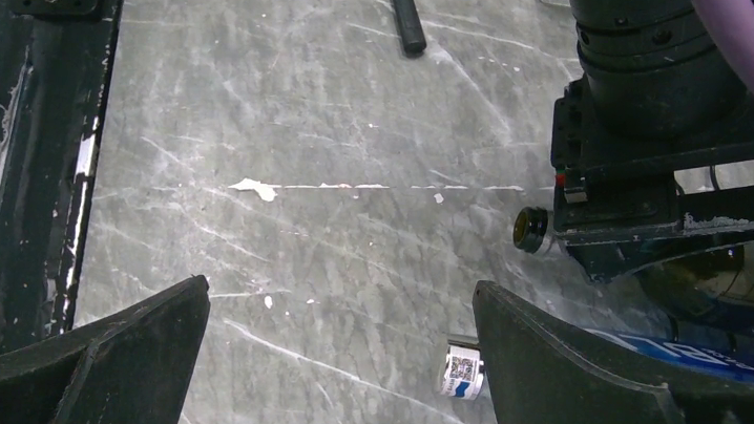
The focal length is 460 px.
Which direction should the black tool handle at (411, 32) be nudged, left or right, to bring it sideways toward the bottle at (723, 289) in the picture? right
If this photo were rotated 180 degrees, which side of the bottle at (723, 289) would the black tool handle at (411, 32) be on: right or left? right
